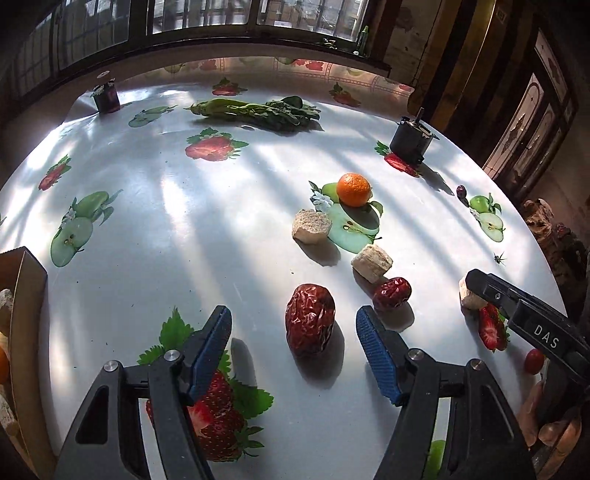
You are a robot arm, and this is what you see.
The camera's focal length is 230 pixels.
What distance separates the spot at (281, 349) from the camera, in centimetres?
12.4 centimetres
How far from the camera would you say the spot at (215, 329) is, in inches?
3.5 inches
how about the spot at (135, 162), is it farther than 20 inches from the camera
Nope
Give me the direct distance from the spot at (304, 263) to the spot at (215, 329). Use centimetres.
8.8 centimetres
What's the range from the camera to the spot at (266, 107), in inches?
10.8 inches
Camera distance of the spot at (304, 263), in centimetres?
16.3 centimetres
